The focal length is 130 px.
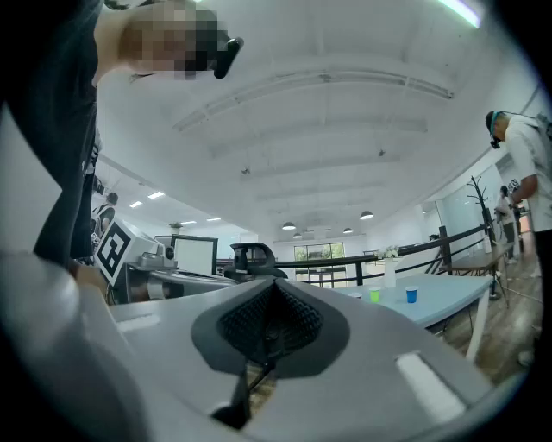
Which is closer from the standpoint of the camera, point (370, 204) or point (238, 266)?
point (238, 266)

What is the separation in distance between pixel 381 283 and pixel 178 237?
186.1 centimetres

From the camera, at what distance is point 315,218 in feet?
23.85

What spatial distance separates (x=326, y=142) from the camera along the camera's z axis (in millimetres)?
2920

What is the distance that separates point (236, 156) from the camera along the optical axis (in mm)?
3287

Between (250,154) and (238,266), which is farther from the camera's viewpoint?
(250,154)

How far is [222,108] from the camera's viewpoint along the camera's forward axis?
175.9 centimetres

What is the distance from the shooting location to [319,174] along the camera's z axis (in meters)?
4.21

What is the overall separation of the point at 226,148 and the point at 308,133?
1986mm

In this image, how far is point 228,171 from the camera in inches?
149.20

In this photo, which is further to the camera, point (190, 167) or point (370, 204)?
point (370, 204)

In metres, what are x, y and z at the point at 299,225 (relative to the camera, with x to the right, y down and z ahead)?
(1.289, 0.537, 7.361)

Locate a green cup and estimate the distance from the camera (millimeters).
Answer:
[374,294], 616 millimeters

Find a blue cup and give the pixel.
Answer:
(410, 294)

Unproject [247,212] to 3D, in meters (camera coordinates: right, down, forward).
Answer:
(-1.228, -0.145, 5.256)

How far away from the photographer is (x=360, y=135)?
2.62 m

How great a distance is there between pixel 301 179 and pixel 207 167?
9.870ft

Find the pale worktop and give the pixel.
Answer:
(443, 302)

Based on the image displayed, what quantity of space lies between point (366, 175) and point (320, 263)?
14.518 feet

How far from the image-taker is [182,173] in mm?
2438
